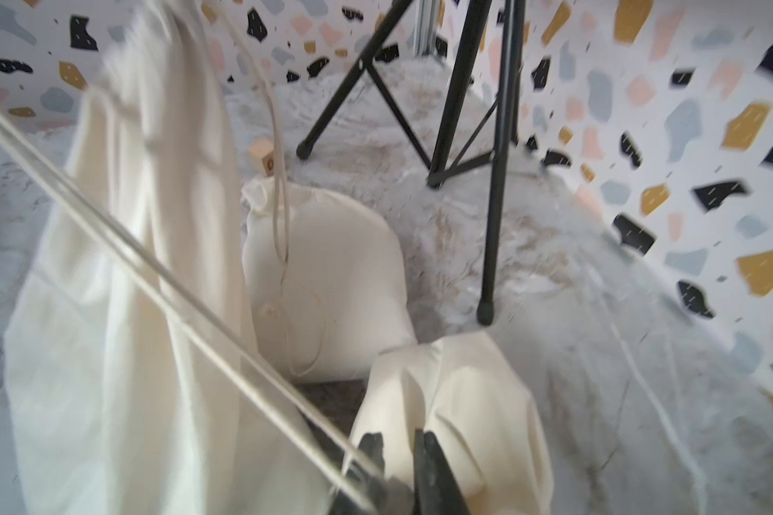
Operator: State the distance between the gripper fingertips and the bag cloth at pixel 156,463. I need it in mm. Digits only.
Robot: 109
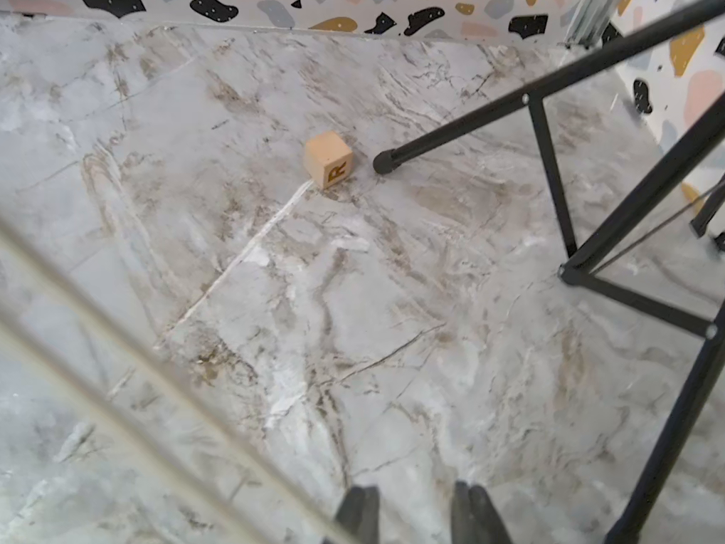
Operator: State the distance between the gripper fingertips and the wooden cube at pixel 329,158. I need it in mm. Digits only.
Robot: 324
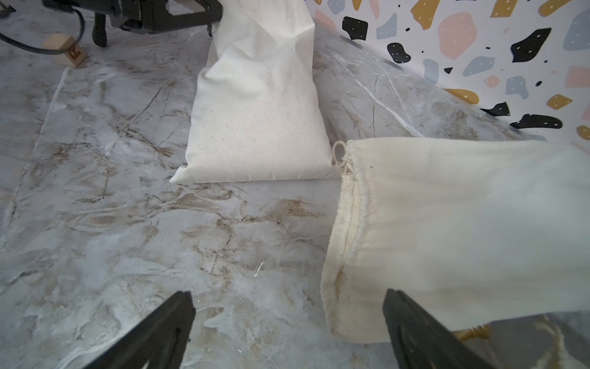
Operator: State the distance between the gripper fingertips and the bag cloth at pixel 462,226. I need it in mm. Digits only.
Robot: 172
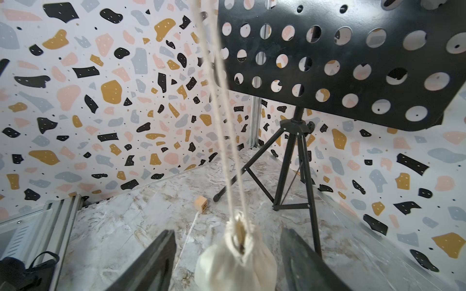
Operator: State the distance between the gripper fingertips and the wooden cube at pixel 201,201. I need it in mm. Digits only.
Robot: 416
